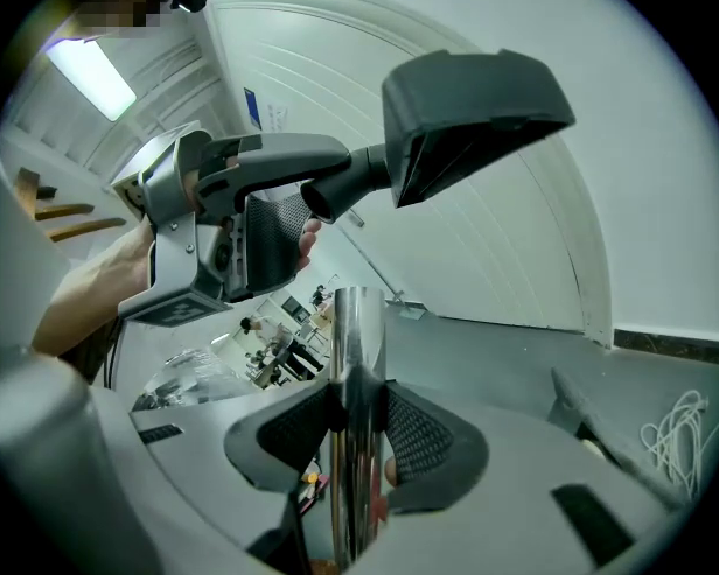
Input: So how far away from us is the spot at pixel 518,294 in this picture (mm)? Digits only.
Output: 509
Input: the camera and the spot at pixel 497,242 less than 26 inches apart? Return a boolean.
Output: true
